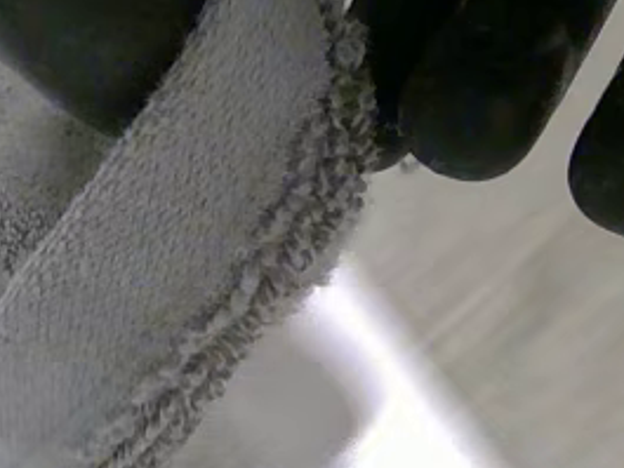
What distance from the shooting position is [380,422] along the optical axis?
50.4 centimetres

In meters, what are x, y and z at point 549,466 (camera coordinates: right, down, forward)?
(0.147, 0.144, 0.568)

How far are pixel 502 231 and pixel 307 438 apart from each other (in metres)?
0.251

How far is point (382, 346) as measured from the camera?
588 millimetres

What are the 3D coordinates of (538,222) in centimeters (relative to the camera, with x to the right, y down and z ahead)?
(14.8, -0.8, 60.3)

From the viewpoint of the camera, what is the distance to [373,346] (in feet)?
1.880

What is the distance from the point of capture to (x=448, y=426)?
0.571m

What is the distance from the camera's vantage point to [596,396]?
0.558 m

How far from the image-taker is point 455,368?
2.032 feet

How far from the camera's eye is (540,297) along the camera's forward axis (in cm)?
59.2

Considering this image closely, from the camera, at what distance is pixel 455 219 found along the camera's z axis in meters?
0.641

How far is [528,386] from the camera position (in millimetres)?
585

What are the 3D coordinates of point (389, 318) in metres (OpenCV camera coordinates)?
(0.054, 0.058, 0.634)
